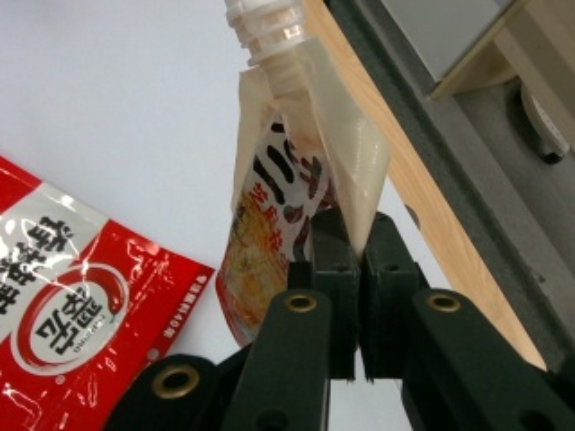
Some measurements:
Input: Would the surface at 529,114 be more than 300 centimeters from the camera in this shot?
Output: no
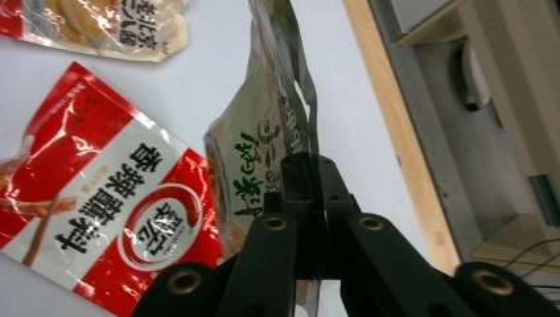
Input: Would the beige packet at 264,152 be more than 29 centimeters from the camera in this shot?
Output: no
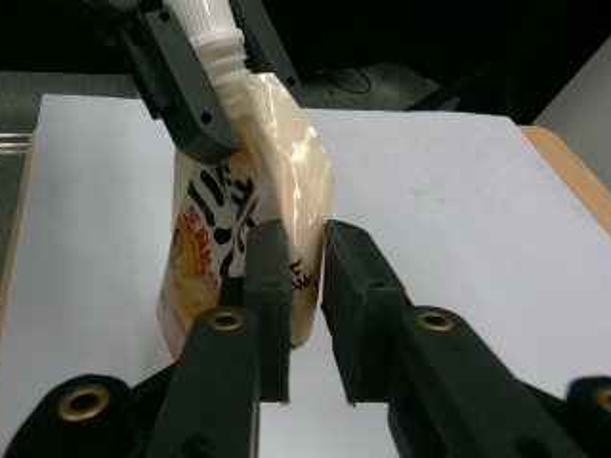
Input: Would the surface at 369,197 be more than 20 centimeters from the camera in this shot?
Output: yes
